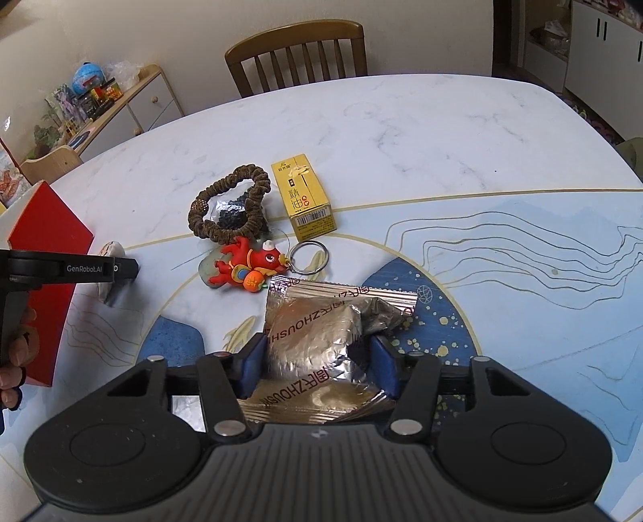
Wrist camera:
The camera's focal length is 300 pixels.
brown scrunchie position in the image = 229,211
red dragon keychain position in the image = 245,267
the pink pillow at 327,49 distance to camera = Not in this picture
which farther pixel 357,392 vs pixel 239,263 = Pixel 239,263
distance from camera to pixel 74,148 = 52.7 centimetres
camera-to-yellow box at 308,199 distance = 21.0 centimetres
sensor-to-crinkled silver foil packet at 322,345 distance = 12.2 centimetres
